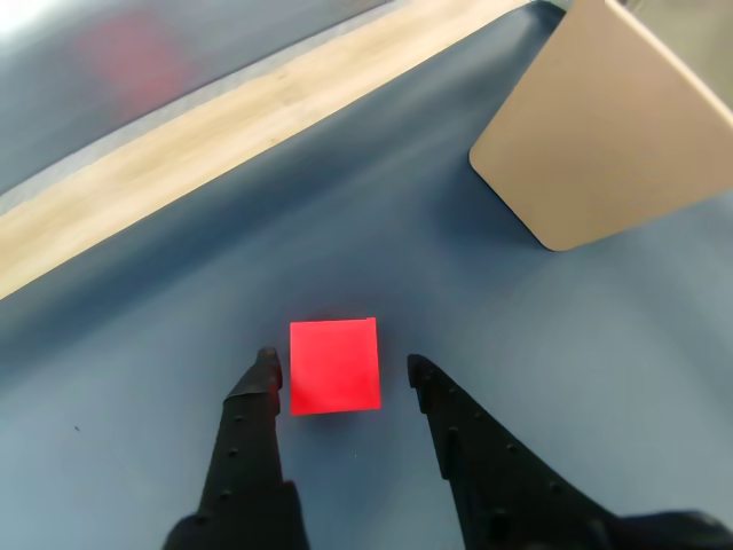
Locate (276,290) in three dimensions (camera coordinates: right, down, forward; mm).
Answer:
(-39, 4, 178)

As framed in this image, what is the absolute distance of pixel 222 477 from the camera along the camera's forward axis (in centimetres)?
8.4

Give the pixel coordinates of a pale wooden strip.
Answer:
[230,127]

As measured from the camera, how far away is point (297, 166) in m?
0.195

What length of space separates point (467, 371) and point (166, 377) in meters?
0.128

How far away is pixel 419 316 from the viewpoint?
0.597 ft

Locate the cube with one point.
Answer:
(333, 364)

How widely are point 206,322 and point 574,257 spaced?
0.578ft

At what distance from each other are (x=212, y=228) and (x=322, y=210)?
0.051 meters

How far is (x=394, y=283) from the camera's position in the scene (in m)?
0.185

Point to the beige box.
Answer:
[607, 138]

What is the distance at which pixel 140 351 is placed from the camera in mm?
165

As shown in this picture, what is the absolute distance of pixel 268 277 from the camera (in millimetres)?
179

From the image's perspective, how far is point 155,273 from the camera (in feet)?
0.572

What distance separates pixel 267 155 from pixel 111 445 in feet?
0.462

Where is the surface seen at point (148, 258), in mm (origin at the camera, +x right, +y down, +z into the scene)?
(-95, -10, 176)

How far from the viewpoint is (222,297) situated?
0.175 meters
